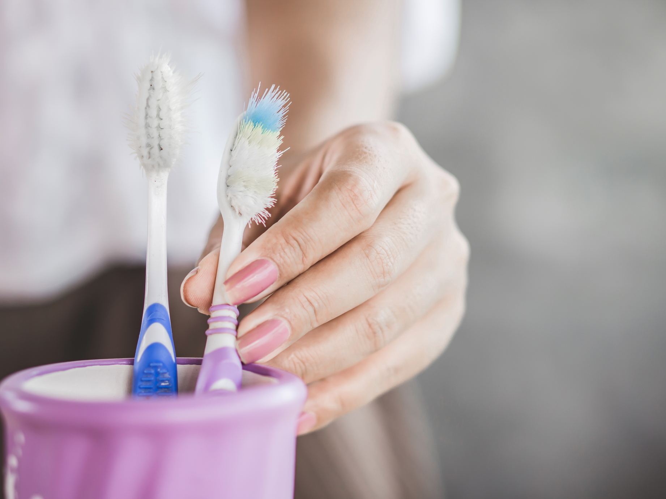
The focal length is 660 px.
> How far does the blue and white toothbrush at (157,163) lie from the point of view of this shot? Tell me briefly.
I'd say 201 millimetres.
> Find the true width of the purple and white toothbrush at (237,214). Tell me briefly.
My estimate is 13 millimetres.
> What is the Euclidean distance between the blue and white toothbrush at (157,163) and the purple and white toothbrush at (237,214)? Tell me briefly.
Looks like 28 millimetres.
